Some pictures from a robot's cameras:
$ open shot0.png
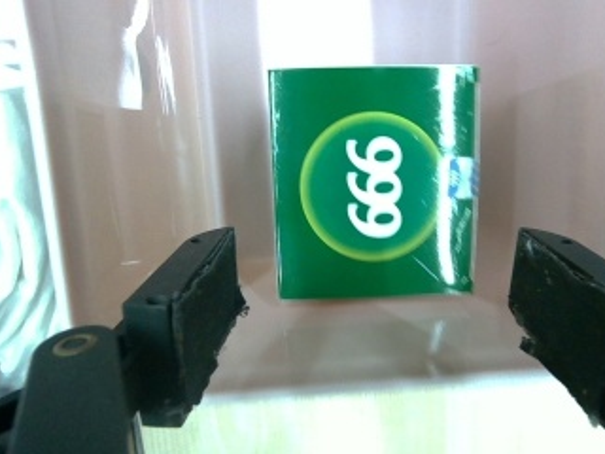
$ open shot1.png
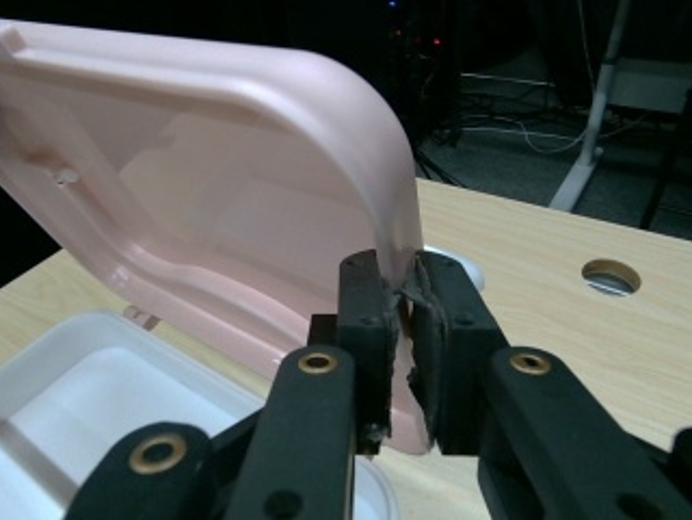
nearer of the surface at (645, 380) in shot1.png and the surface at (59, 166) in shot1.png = surface at (59, 166) in shot1.png
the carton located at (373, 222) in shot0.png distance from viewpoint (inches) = 5.9
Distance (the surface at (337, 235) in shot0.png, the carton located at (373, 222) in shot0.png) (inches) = 0.6
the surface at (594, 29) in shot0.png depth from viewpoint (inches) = 8.1
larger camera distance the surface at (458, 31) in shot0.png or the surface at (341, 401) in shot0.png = surface at (341, 401) in shot0.png
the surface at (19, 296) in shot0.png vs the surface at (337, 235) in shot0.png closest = surface at (337, 235) in shot0.png
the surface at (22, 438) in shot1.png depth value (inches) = 10.0
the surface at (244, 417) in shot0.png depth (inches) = 10.0
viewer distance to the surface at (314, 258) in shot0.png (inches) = 6.0
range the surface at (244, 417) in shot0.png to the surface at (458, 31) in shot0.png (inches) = 9.9
